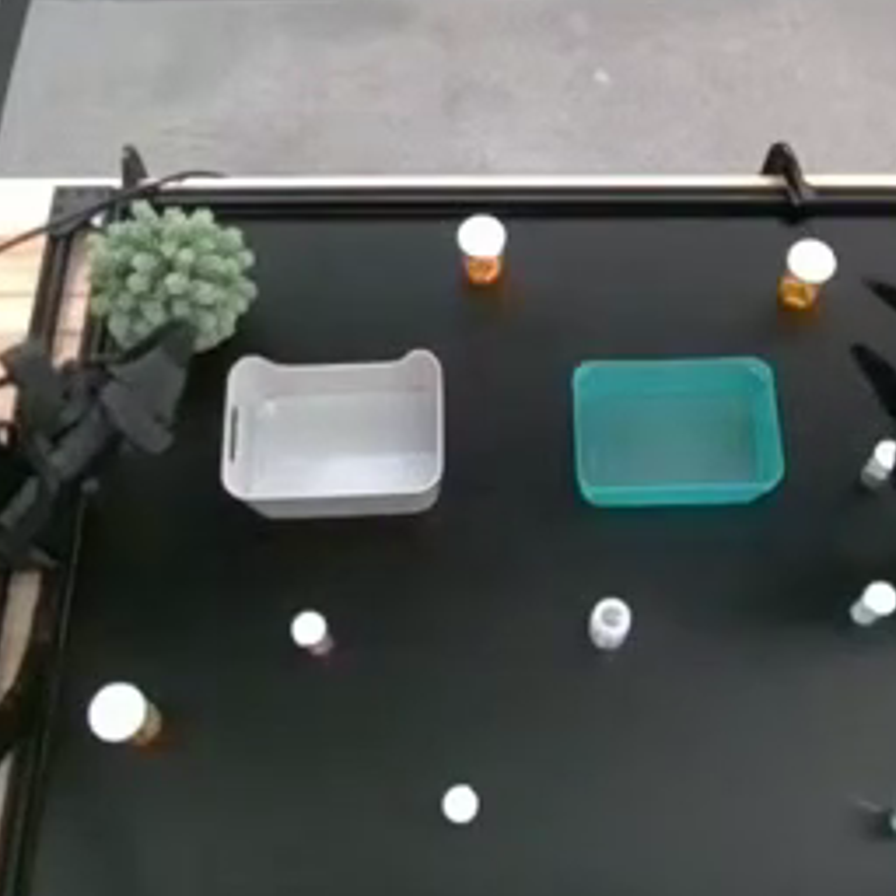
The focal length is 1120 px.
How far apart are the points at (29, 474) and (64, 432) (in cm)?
3.9
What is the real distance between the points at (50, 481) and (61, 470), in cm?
1.0
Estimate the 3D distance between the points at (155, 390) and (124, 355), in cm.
5.7
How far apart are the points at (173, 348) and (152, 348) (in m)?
0.048
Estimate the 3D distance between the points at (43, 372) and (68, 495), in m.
0.096
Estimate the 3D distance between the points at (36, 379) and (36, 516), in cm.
10.3
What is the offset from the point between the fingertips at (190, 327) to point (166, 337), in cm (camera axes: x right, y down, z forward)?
-2.2, 0.8, 0.8
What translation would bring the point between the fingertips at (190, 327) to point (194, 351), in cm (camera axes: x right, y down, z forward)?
0.9, 2.0, -2.1
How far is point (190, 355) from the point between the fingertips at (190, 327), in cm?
3.3
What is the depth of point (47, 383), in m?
0.814
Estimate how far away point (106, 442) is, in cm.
84.2
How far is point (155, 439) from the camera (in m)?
0.796
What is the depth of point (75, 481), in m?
0.836
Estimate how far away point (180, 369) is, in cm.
86.2
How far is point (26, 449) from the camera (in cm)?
83.0
